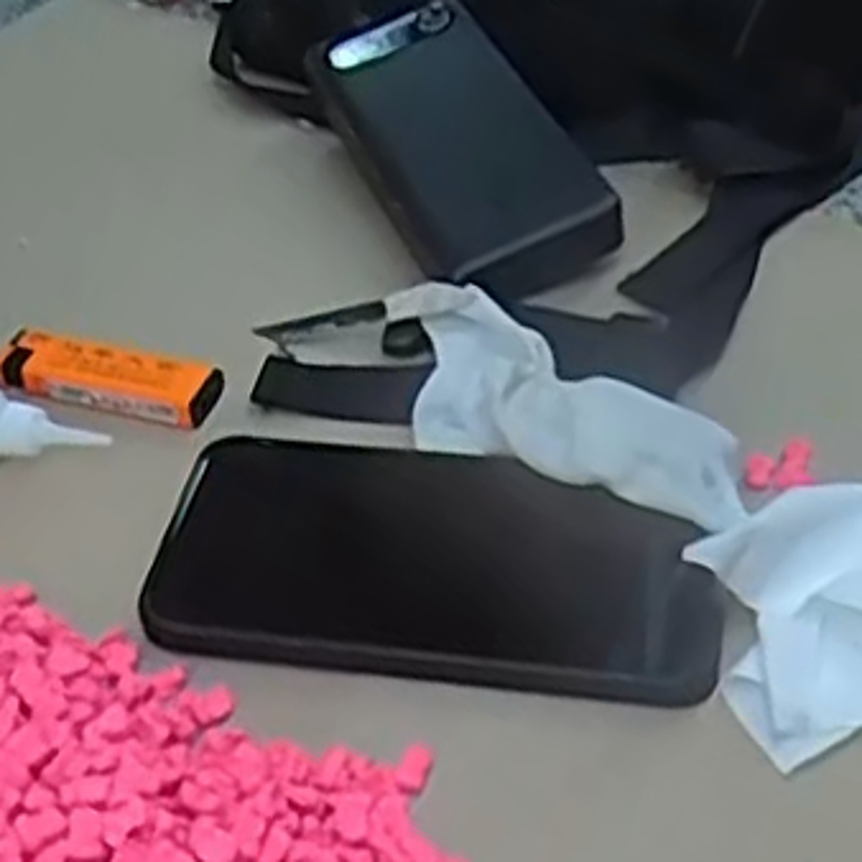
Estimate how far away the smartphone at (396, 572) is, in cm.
42.4
